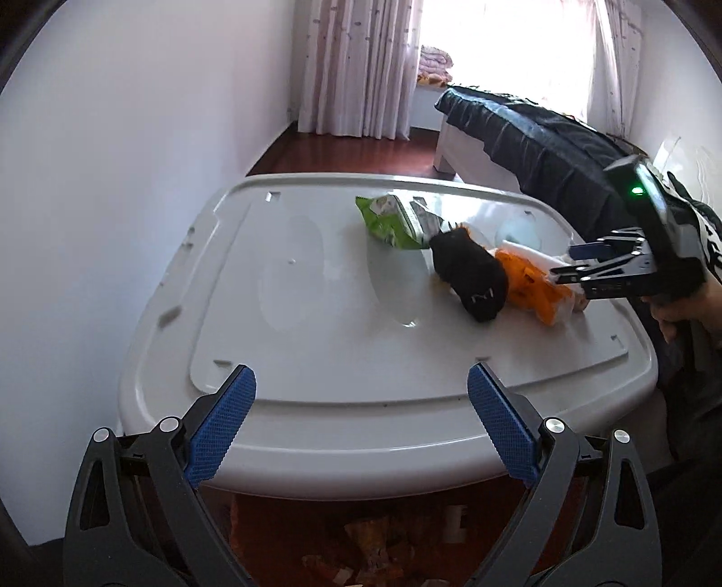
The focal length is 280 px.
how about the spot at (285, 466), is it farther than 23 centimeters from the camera No.
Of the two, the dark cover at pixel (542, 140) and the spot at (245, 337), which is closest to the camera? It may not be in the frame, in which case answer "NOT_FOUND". The spot at (245, 337).
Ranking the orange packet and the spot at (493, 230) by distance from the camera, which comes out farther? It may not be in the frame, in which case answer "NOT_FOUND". The spot at (493, 230).
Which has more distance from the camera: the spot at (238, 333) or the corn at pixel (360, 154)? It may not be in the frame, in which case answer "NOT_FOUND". NOT_FOUND
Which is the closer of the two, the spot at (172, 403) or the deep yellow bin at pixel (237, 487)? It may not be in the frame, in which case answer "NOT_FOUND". NOT_FOUND
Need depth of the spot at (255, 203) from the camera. 37.4 centimeters.
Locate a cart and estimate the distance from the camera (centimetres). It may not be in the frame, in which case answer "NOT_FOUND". NOT_FOUND
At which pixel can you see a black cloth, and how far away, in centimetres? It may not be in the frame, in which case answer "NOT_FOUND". (469, 280), 24.0 centimeters
